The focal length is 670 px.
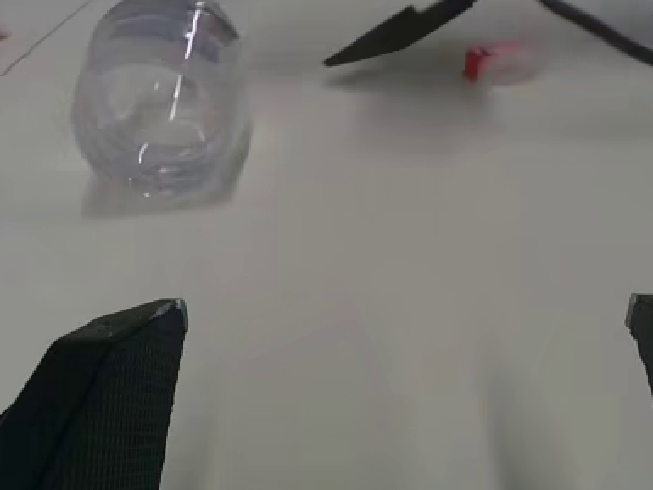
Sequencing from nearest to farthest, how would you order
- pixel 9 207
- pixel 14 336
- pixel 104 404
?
pixel 104 404 < pixel 14 336 < pixel 9 207

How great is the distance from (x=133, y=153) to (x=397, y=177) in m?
0.100

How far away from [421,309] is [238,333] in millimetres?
54

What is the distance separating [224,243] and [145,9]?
0.105 m

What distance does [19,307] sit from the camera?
221 mm

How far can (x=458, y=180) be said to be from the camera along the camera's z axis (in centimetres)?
25.4

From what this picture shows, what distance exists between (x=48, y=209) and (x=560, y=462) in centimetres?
21.2

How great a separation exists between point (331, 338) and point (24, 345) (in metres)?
0.093

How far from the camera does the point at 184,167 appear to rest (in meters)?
0.262

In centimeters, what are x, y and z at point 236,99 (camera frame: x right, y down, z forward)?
(-3.6, -5.9, 27.9)

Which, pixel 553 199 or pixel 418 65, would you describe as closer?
pixel 553 199

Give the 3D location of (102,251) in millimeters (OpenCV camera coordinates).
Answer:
(-79, 3, 242)

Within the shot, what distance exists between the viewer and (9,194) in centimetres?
28.4

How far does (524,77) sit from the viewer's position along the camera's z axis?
0.318m

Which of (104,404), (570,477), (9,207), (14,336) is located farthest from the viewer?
(9,207)

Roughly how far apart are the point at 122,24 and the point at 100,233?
8.3cm

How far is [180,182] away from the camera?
265mm

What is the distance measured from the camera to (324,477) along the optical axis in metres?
0.156

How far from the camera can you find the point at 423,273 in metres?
0.212

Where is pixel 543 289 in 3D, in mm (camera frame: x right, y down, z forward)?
(66, 13, 200)

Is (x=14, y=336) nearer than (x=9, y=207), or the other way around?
(x=14, y=336)

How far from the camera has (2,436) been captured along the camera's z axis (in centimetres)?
6.5

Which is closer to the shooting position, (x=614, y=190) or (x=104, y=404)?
(x=104, y=404)
